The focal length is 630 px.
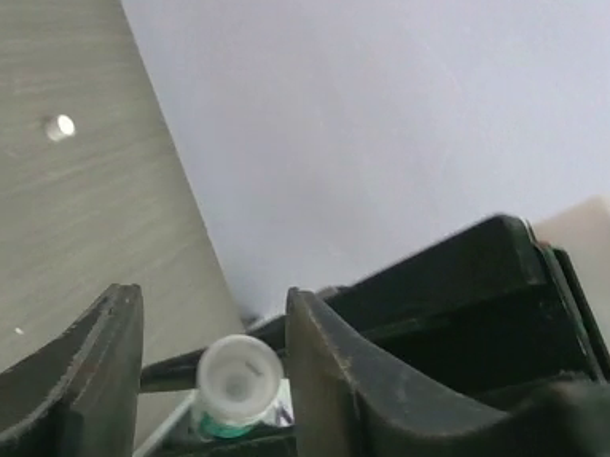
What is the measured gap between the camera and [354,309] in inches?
7.40

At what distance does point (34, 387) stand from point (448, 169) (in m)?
0.711

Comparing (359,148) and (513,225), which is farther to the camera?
(359,148)

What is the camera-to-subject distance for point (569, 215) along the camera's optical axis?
7.55 inches

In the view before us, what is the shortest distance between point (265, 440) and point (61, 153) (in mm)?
523

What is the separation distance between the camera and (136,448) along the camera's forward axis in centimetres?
61.4

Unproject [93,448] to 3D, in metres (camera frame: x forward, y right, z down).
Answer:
(0.084, -0.029, 0.031)

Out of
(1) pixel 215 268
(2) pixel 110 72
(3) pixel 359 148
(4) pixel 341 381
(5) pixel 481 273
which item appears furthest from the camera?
(1) pixel 215 268

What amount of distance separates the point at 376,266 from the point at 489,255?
0.636 metres

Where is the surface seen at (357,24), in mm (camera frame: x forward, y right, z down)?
(740, 60, -238)

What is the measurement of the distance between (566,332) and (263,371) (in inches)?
3.31

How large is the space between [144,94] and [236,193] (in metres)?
0.180

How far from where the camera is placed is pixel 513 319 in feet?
0.602

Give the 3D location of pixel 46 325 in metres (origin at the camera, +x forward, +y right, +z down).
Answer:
(0.546, -0.235, 0.089)

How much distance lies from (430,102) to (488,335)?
588mm

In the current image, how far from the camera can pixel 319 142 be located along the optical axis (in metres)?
0.795

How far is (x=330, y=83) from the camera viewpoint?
0.770 metres

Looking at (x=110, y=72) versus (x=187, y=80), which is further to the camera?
(x=187, y=80)

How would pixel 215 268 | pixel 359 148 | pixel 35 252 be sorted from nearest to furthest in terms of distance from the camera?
pixel 35 252, pixel 359 148, pixel 215 268

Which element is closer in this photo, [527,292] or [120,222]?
[527,292]

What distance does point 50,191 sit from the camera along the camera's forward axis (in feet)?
1.934

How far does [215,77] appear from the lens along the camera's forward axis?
0.810m

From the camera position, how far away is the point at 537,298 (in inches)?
7.10
